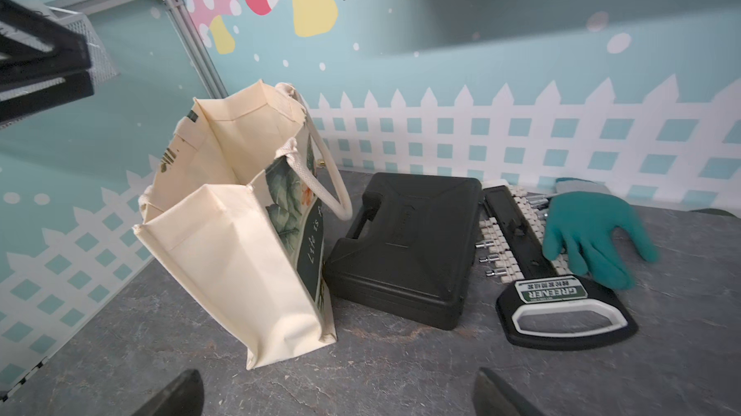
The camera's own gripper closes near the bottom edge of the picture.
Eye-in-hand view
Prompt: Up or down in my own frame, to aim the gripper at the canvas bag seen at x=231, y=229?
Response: down

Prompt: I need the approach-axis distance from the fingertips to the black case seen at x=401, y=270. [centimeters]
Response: 24.4

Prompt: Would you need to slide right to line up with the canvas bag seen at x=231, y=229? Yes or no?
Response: no

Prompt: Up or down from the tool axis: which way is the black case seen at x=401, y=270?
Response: down

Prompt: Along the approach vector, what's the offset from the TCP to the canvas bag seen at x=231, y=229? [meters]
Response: 0.185

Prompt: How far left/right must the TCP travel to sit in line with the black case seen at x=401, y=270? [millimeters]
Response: right by 80

